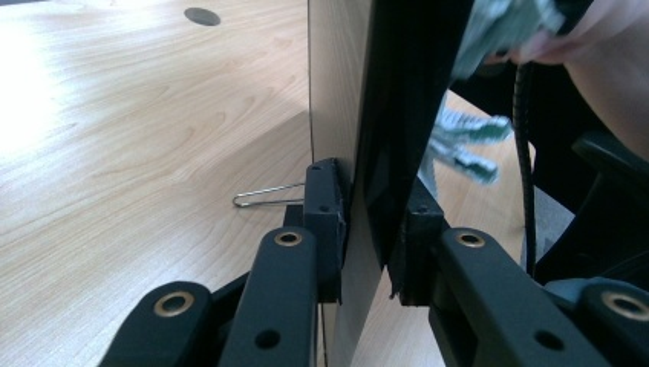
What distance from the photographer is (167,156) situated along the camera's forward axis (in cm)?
29.6

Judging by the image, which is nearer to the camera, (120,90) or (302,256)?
(302,256)

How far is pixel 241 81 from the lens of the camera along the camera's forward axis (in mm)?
402

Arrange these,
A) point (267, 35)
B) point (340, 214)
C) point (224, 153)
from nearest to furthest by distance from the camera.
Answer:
point (340, 214) → point (224, 153) → point (267, 35)

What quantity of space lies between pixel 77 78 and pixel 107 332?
0.250m

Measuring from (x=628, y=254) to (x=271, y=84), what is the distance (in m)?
0.483

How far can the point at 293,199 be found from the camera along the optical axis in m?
0.312

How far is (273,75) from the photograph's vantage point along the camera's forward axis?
1.417 feet

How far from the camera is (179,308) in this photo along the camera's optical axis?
0.058m

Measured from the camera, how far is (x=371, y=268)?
91 mm

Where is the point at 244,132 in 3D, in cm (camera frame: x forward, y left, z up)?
(34.9, 8.4, 5.4)

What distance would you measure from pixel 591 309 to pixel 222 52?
45.4cm

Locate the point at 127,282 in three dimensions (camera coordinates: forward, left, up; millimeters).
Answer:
(220, 131, -66)

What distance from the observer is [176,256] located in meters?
0.242

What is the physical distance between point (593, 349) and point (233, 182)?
0.283m

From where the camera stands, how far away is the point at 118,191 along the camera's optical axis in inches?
10.18

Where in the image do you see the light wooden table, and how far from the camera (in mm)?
[138,121], 310 mm

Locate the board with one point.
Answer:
(337,92)
